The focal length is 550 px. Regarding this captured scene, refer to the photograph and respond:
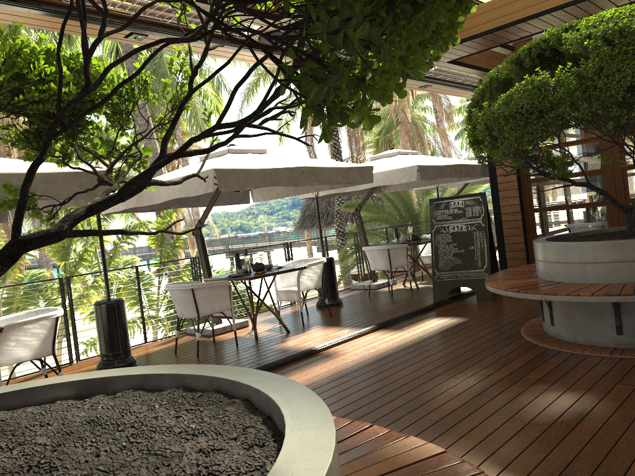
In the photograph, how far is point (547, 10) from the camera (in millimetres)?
5199

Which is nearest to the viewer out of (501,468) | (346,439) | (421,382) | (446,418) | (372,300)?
(346,439)

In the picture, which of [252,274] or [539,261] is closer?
[539,261]

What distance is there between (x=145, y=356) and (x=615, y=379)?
15.3 ft

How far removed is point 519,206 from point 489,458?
20.2 ft

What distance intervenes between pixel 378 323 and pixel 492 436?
11.3 ft

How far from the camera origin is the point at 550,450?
108 inches

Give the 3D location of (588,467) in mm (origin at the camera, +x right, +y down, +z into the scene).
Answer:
(1250, 1109, 2538)

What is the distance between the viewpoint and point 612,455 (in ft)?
8.62

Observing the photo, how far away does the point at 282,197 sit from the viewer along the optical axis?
26.0ft

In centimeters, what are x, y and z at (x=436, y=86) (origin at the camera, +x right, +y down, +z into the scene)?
(169, -201, 783)

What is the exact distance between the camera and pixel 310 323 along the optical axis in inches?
274

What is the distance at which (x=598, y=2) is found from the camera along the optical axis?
16.7ft

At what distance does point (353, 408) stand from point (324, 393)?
0.42 m

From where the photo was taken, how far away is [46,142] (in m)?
1.38

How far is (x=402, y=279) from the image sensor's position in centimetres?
1029

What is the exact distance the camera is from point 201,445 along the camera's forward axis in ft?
4.05

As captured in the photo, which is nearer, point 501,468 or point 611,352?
point 501,468

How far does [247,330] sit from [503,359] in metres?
3.55

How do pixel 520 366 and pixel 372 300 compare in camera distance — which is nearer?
pixel 520 366

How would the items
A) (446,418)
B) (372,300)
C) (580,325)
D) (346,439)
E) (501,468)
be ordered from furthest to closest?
(372,300) → (580,325) → (446,418) → (501,468) → (346,439)

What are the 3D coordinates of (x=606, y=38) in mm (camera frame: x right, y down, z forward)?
(2006, -1314, 3813)

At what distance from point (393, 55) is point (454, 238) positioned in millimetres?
6883
